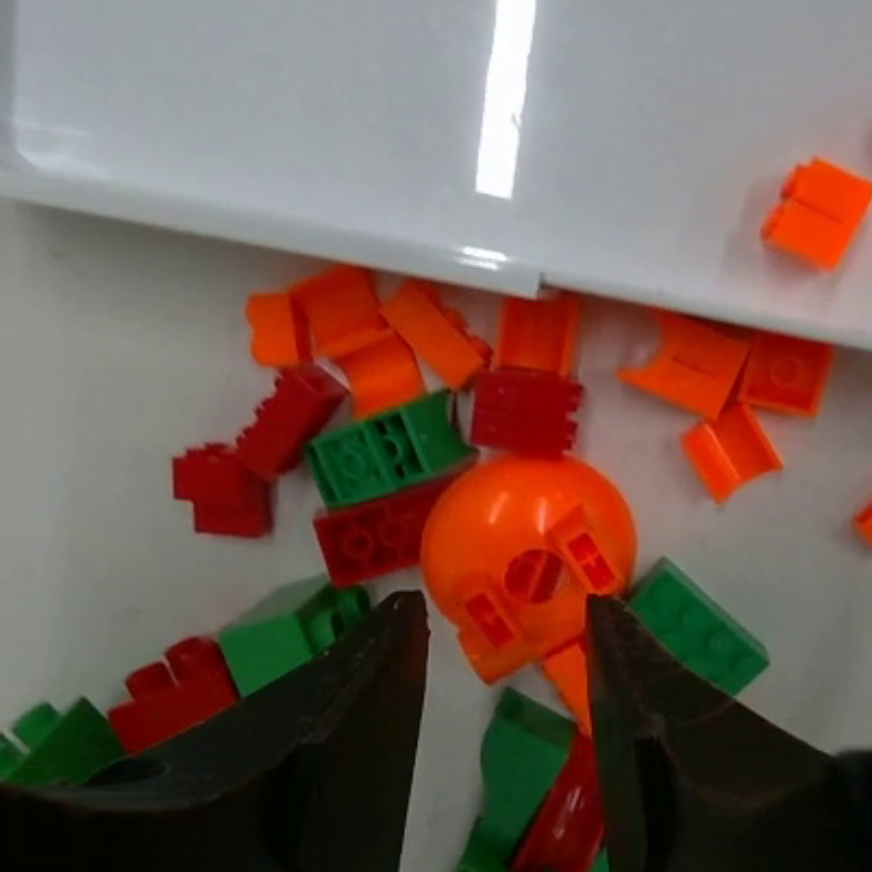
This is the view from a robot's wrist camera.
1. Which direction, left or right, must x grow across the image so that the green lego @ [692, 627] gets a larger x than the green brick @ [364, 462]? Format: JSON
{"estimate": "right"}
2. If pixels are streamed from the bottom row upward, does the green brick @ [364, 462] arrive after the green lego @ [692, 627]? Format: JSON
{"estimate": "yes"}
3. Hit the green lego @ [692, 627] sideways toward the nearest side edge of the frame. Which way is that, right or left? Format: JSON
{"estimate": "right"}
